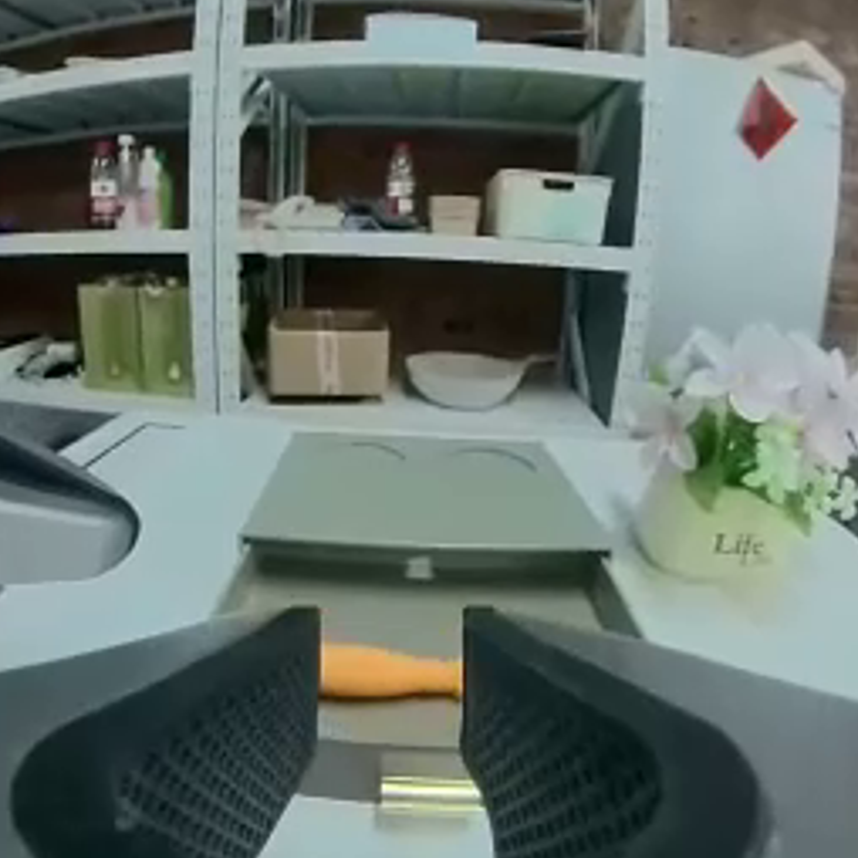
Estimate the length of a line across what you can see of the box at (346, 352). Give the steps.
Physical span ≈ 28.0 cm
Endpoints: (268, 352), (390, 352)
Span in the image = 390 - 268 = 122 px
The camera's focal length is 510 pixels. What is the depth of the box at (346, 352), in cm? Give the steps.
Depth = focal length × physical span / span in the image = 510 × 28.0 / 122 = 117.0 cm
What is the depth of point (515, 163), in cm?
159.0
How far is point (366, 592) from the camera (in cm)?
31.9
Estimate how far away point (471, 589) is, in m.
0.322
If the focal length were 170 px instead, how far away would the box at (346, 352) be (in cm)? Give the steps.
Depth = focal length × physical span / span in the image = 170 × 28.0 / 122 = 39.0 cm
